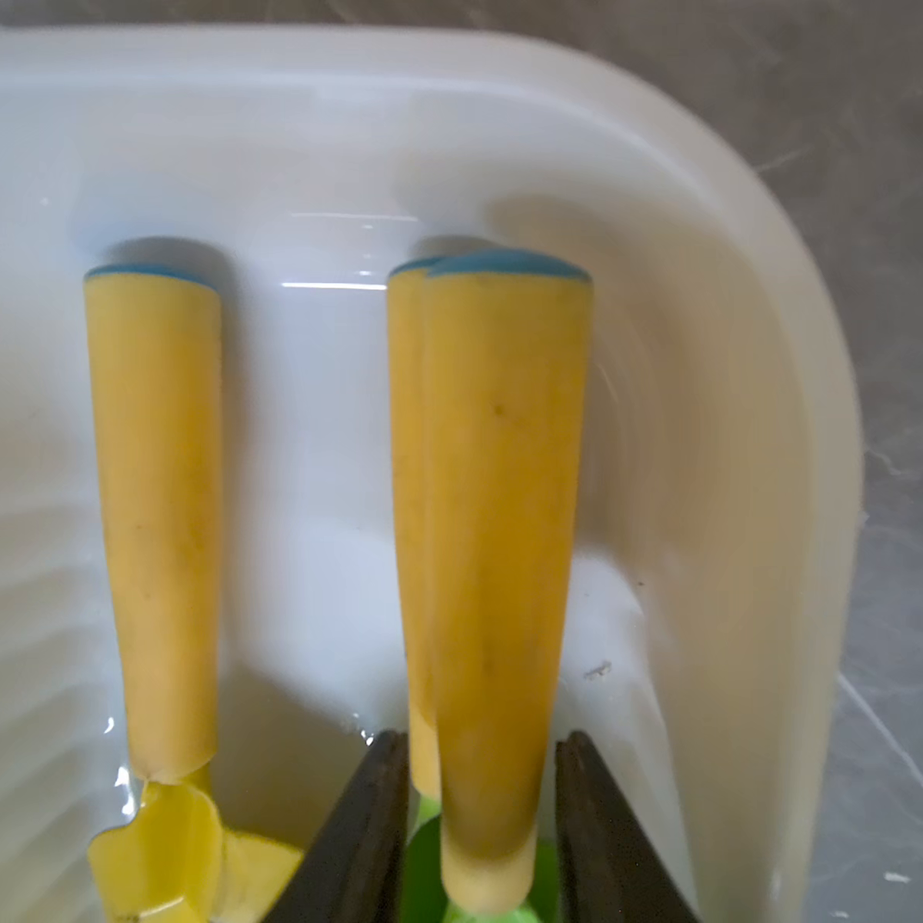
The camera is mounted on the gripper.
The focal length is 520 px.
- From end to end, how long is the yellow handle at 152,312? Reply in plain English.
- 4.0 inches.
